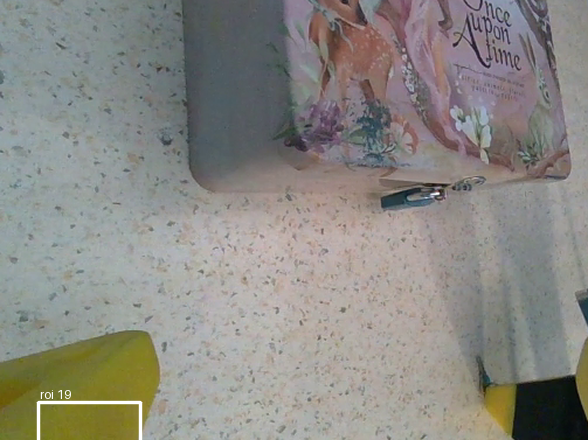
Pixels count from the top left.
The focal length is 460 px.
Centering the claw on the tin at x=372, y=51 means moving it 0.1 inches to the right and 1.5 inches up.
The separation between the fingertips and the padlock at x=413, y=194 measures 6.9 inches.
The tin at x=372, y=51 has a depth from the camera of 7.5 inches.
